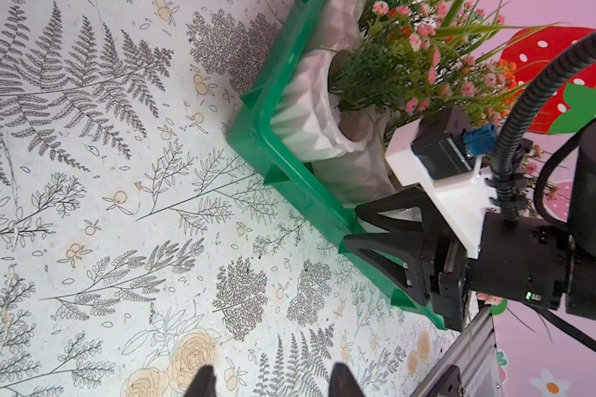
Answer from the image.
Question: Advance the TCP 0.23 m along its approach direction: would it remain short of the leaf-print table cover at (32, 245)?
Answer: no

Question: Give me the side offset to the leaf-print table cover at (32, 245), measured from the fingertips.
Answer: 14.2 cm left

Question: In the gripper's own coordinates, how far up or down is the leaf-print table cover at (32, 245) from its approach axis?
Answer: 4.6 cm down

